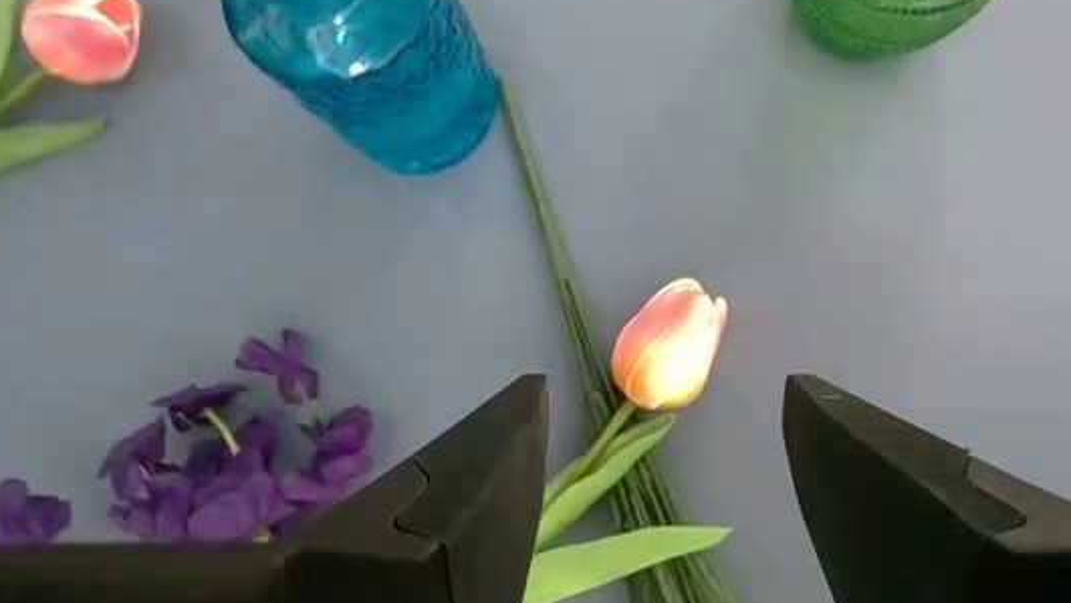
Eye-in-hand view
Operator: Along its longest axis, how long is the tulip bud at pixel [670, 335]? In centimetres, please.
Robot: 4.8
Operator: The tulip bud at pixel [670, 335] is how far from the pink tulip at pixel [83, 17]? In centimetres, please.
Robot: 23.6
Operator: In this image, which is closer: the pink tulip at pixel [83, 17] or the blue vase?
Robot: blue vase
